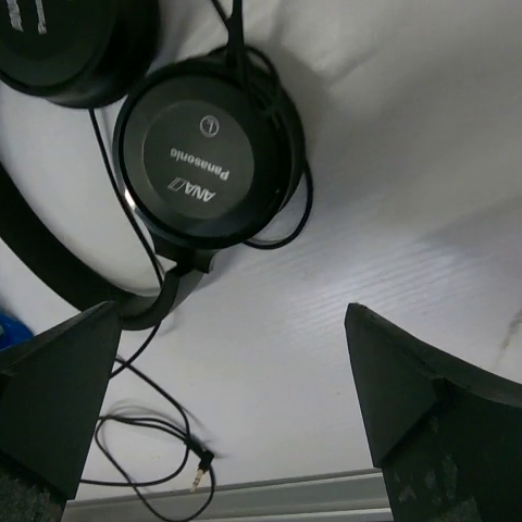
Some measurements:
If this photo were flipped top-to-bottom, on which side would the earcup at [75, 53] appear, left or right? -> left
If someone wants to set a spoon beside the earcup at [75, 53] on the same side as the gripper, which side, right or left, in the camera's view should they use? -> right
